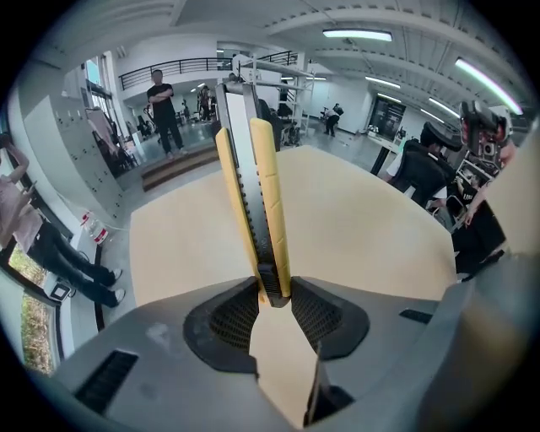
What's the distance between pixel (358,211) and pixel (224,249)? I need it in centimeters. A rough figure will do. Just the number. 43
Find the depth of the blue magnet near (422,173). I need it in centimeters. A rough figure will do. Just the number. Can't see any blue magnet.
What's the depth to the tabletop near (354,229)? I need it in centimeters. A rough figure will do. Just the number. 34
